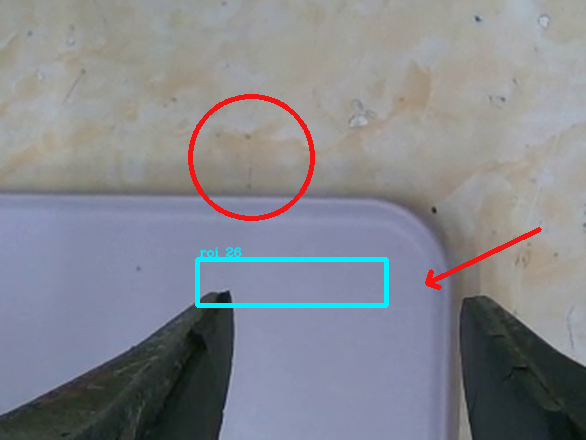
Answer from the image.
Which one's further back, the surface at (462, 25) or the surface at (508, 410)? Farther: the surface at (462, 25)
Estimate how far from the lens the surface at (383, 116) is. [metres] 0.286 m or so.
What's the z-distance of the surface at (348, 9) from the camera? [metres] About 0.296 m.
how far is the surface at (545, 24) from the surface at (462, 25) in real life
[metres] I'd say 0.033 m.
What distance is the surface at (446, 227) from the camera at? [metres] Around 0.272 m.
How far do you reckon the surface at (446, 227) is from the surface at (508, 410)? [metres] I get 0.172 m.
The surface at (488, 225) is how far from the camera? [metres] About 0.266 m from the camera.
